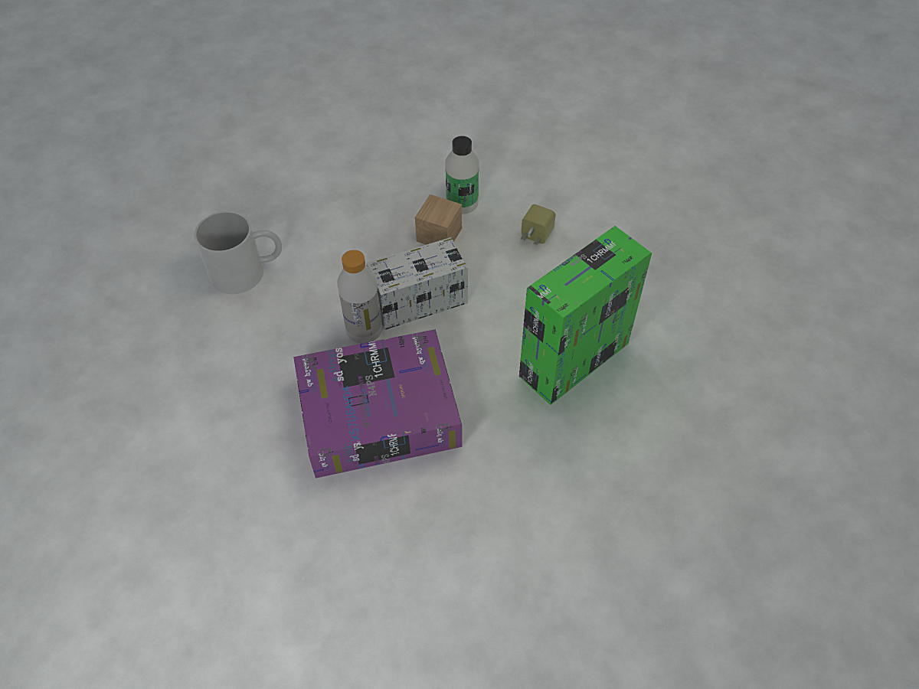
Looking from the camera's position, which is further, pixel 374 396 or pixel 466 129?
pixel 466 129

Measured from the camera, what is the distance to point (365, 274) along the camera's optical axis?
44.88 inches

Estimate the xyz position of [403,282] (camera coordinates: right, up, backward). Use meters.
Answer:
(-0.078, 0.087, -1.194)

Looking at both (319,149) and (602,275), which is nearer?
(602,275)

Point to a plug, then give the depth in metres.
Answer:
[537,224], 1.313 metres

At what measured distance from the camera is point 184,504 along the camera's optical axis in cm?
108.8

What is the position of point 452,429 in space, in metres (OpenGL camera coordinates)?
(-0.009, -0.108, -1.091)

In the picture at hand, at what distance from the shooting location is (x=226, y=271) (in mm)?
1246

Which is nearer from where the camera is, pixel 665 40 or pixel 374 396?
pixel 374 396

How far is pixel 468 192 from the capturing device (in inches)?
53.00

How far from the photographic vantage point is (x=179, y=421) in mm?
1160

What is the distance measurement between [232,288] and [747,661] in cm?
85.4

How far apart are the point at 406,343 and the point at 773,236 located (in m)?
0.62

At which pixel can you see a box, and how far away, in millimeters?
(377,403), 1104 millimeters

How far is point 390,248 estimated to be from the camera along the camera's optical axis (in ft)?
4.40

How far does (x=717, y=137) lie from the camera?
4.875 feet

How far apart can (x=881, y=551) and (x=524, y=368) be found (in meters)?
0.49

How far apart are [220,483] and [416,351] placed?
30.6cm

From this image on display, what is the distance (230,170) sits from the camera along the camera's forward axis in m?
1.45
